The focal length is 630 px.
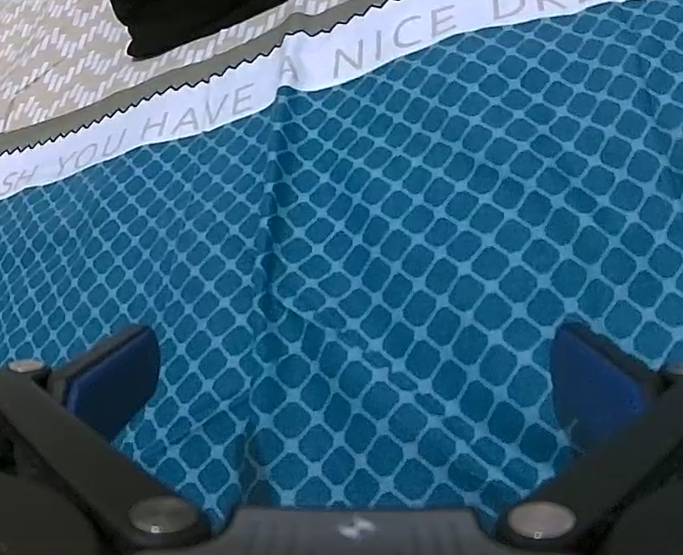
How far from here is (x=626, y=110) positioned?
0.150 meters

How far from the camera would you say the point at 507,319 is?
14.0 centimetres

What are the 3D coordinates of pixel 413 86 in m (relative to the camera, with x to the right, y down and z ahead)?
(0.022, -0.057, 0.183)

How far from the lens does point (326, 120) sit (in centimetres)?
19.4

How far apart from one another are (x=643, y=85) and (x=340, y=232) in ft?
0.301

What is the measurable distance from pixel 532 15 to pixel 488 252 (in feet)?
0.274

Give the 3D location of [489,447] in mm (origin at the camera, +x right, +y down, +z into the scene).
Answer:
(31, 37, 130)

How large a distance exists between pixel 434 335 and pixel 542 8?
11.0cm

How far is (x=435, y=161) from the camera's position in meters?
0.166

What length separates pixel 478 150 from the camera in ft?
0.531

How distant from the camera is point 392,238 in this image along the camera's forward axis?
0.163 meters

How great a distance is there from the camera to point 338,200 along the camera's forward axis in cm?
17.6

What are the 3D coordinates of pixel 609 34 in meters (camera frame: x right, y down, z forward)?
(0.079, -0.068, 0.163)

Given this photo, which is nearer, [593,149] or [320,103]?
[593,149]

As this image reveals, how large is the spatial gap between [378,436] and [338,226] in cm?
6.0

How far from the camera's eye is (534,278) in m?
0.141

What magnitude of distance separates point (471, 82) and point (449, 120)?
1.4cm

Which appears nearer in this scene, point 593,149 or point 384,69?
point 593,149

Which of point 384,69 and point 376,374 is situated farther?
point 384,69

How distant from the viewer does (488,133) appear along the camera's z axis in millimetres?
163

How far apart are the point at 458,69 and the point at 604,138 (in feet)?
0.165
